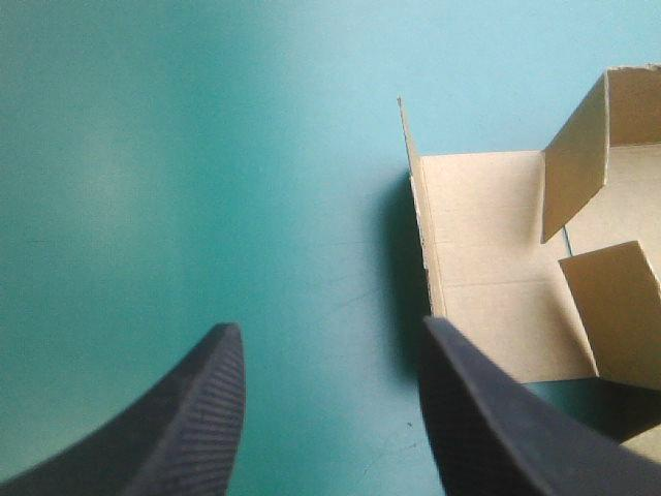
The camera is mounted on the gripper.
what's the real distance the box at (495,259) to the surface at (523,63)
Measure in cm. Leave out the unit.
18.7
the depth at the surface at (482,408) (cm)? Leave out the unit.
7.9
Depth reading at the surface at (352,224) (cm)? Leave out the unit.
39.7
